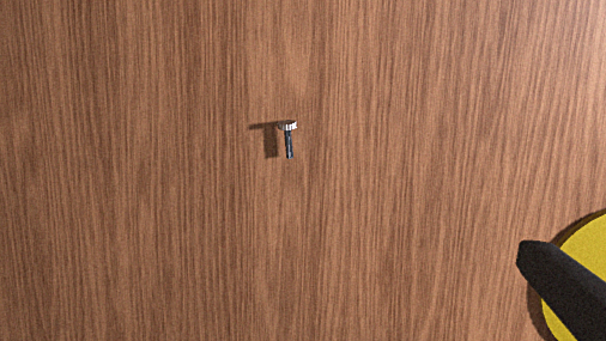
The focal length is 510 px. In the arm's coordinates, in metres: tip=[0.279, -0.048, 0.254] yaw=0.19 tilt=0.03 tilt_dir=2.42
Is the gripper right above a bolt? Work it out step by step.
Bolt: pixel (288, 135)
Going straight down, the gripper lands at: (259, 67)
Offset right in the picture ≈ 0.016 m
Offset up in the picture ≈ -0.035 m
Picture right, in the arm's axes = (cos(yaw), sin(yaw)) = (cos(0.19), sin(0.19)) = (0.982, 0.189)
Picture up, in the arm's axes = (-sin(yaw), cos(yaw)) = (-0.189, 0.982)
Move = offset right × picture right + offset up × picture up = 0.016 × (0.982, 0.189) + (-0.035) × (-0.189, 0.982) = (0.022, -0.031) m
Target = tip + move = (0.279, -0.048) + (0.022, -0.031) = (0.301, -0.079) m
Length of the move = √(0.022² + (-0.031)²) = 0.038 m
Lined up (within 0.02 m)? 0.038 ≥ 0.02, so no
